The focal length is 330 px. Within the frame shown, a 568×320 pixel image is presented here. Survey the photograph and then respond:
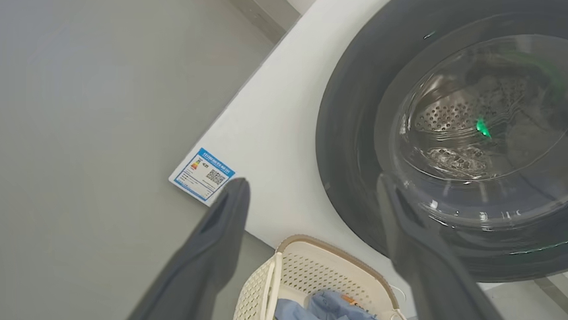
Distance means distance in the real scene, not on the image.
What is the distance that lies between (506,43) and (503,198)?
10.17 inches

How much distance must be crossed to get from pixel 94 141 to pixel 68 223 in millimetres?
142

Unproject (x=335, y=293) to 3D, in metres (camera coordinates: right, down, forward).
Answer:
(0.096, 0.245, 0.622)

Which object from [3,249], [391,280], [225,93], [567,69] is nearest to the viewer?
[567,69]

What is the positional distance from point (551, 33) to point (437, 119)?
164 millimetres

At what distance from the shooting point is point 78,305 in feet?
1.434

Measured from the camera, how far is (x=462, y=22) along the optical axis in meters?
0.299

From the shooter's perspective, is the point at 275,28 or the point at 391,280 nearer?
the point at 391,280

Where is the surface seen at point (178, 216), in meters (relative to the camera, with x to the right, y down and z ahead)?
(-0.173, 0.092, 0.580)

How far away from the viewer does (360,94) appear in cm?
36.3

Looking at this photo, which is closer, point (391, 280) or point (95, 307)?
point (95, 307)

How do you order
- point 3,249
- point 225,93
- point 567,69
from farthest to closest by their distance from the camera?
point 225,93
point 3,249
point 567,69

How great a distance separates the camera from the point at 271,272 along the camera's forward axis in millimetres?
473

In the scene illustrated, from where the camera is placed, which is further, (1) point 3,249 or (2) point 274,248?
(2) point 274,248

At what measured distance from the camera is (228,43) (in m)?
0.892

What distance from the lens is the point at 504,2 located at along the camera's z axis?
0.902 ft

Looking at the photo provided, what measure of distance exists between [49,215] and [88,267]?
8.5 cm

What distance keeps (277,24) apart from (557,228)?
0.774m

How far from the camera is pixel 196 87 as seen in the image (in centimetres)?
76.4

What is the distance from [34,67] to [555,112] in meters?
0.780

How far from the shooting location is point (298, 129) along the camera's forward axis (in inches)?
17.50

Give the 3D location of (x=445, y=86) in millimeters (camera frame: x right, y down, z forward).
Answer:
(203, -91, 385)

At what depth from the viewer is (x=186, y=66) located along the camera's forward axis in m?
0.780
